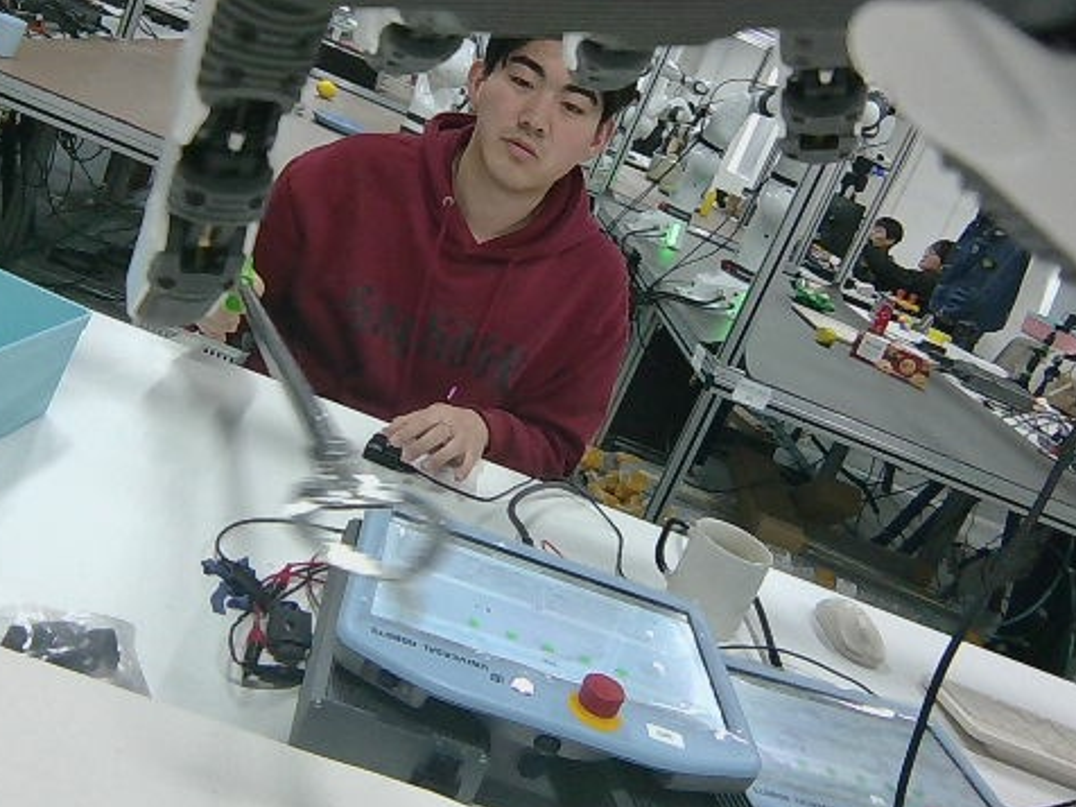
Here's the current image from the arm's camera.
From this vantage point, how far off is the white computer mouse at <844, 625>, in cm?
118.9
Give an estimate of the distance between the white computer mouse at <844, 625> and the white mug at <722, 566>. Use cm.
25.0
